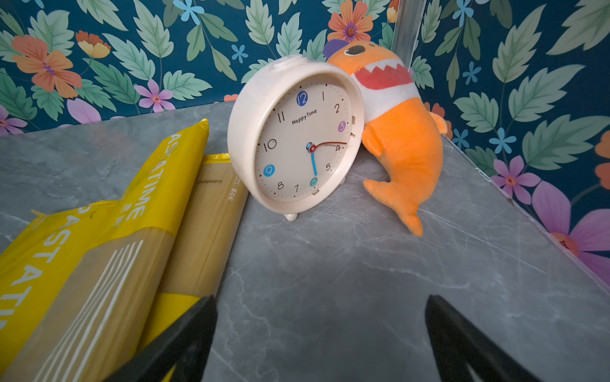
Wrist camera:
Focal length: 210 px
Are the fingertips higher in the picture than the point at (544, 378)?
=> Yes.
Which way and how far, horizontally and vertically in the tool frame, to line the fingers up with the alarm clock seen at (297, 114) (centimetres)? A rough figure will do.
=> 1 centimeter left, then 6 centimeters up.
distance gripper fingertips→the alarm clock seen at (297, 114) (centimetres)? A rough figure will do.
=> 12 centimeters.
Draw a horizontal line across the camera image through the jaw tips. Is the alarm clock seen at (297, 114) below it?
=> No.
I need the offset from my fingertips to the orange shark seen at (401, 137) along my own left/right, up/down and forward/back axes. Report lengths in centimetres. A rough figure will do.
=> 8 centimeters right, then 3 centimeters up, then 14 centimeters forward.
